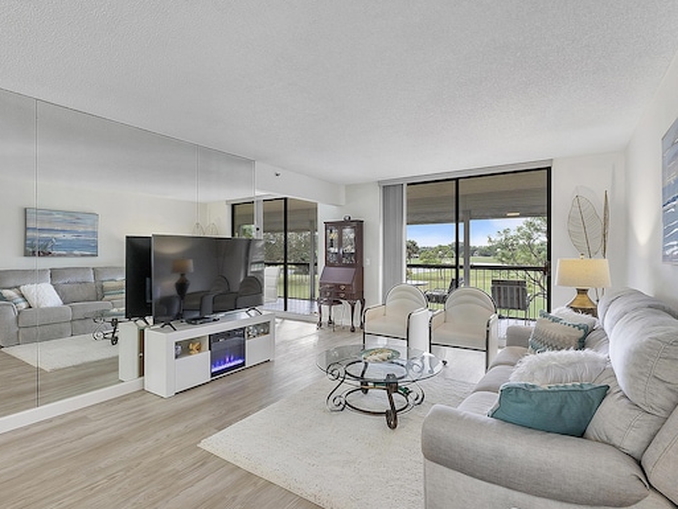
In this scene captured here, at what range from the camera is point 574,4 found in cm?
189

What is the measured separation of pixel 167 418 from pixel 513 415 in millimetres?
2586

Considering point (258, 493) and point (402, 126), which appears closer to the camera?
point (258, 493)

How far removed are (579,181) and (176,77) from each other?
4799 mm

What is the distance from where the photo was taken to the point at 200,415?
2.98 m

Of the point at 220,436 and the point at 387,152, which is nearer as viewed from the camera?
the point at 220,436

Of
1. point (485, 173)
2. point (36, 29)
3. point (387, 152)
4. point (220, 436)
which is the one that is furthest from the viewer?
point (485, 173)

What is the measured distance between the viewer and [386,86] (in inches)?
108

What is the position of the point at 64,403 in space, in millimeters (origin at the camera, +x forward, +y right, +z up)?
(2978, -2301, -1248)

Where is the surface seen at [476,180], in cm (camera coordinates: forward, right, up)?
(585, 210, 114)

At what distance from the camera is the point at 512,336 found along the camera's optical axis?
3.57 meters

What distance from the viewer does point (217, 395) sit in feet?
11.2

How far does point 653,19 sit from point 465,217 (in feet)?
13.0

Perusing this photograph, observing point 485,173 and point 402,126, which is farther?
point 485,173

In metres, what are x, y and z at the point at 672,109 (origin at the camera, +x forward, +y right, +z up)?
(2.46, 2.09, 0.92)

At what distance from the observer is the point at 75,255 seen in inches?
123

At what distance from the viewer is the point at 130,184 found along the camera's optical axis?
352cm

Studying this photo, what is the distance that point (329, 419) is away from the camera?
2938mm

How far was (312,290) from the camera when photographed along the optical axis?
751cm

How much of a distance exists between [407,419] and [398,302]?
7.07ft

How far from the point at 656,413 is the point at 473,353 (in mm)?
3680

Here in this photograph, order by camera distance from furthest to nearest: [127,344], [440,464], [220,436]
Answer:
[127,344] > [220,436] > [440,464]

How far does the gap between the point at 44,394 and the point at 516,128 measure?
484cm
